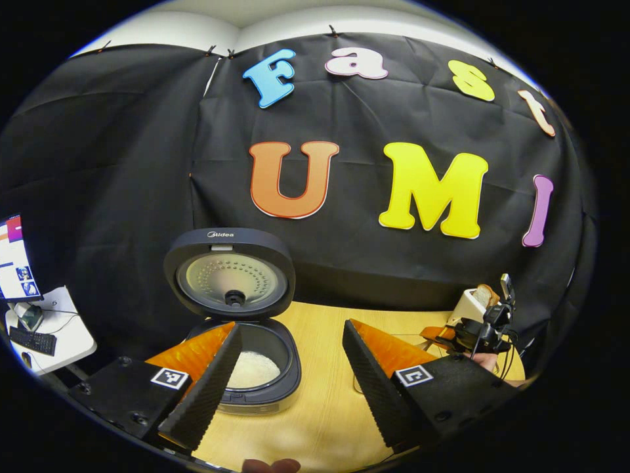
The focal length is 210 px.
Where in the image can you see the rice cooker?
(246, 342)

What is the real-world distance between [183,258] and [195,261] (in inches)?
0.83

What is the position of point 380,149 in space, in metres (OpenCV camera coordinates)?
(0.200, -0.292, 0.550)

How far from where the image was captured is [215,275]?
315 millimetres

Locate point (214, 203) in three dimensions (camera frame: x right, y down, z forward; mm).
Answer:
(-388, -146, 730)

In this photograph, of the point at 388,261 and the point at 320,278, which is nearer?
the point at 388,261

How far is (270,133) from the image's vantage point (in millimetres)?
663

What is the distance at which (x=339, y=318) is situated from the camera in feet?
2.064

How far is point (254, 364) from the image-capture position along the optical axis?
339mm

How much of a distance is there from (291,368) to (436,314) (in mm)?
616

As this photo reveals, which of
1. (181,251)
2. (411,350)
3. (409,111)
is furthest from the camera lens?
(409,111)

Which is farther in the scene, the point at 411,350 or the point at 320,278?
the point at 320,278

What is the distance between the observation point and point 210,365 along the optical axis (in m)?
0.077

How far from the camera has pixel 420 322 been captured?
1.948 feet

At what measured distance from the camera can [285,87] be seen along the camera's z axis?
0.588 m

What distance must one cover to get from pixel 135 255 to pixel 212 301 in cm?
54.5

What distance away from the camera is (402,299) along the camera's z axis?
25.88 inches

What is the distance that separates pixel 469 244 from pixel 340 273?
44.1 cm
